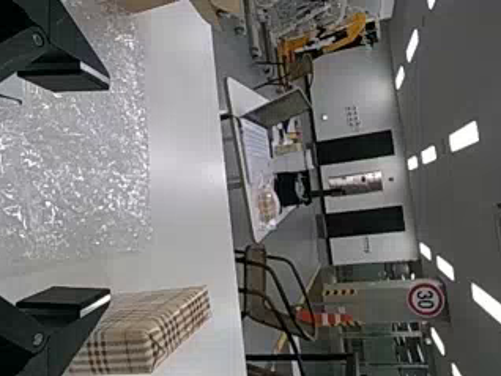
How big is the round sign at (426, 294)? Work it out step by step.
Real size ≈ 47.2 cm
Edges: (426, 282), (426, 317)
Size in pixels = 317 − 282 = 35 px
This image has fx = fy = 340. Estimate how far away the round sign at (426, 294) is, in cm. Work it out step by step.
Depth = focal length × real size / size in pixels = 340 × 47.2 / 35 = 458.5 cm
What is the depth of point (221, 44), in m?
3.430
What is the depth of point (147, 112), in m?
0.476
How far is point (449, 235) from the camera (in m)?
6.403
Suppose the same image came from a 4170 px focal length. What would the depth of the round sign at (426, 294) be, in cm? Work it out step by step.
Depth = focal length × real size / size in pixels = 4170 × 47.2 / 35 = 5623.5 cm
